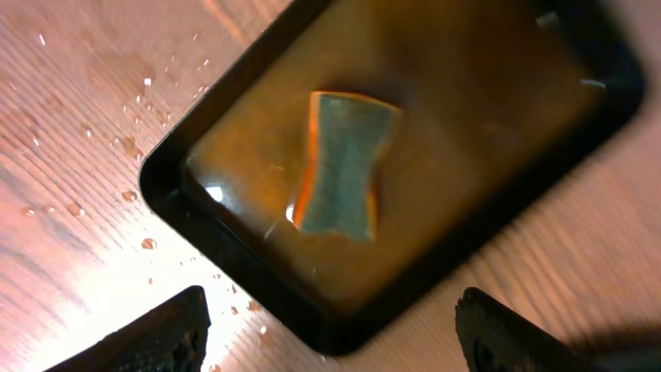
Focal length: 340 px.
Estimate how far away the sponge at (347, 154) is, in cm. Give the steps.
Actual size: about 8.9 cm
Edge pixels: (335, 232), (357, 94)
Size in pixels = sqrt((357 - 335)^2 + (232 - 94)^2) = 140 px
Depth = focal length * actual size / size in pixels = 340 * 8.9 / 140 = 21.6 cm
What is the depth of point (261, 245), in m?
0.250
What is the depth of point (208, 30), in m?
0.216
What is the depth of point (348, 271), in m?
0.256
